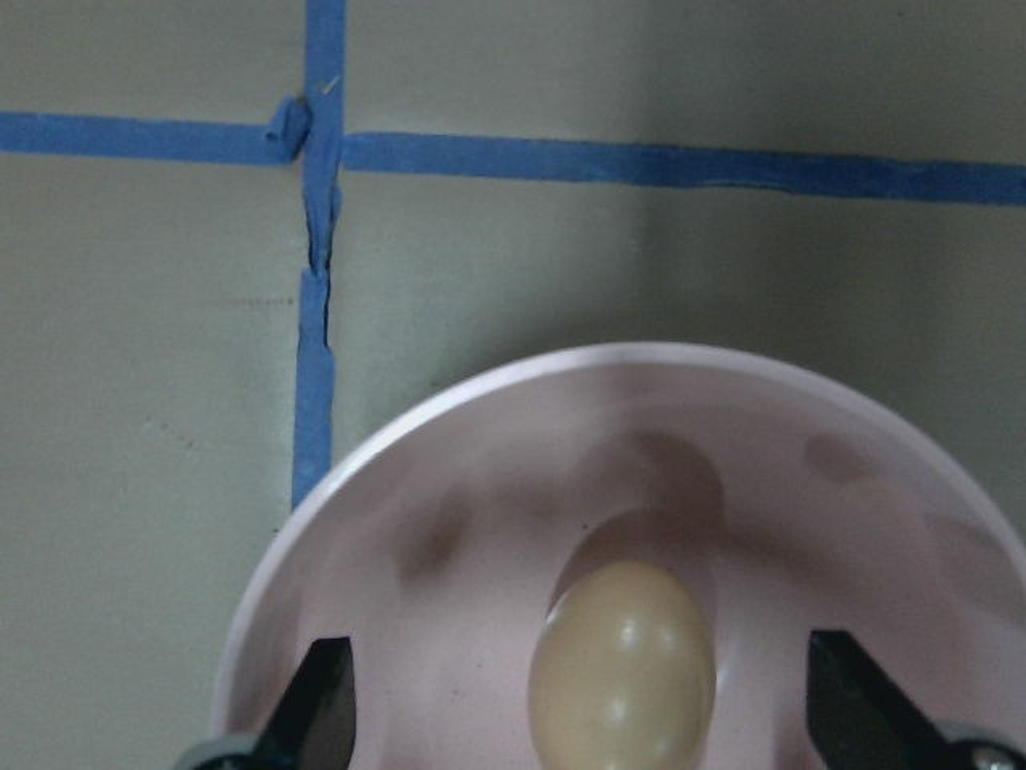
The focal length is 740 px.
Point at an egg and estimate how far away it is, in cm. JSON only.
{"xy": [621, 688], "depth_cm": 16.1}
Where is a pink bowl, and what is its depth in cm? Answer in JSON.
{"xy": [807, 512], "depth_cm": 16.7}
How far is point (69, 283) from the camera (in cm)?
19.2
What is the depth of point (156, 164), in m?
0.19
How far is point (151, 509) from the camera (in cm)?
19.8
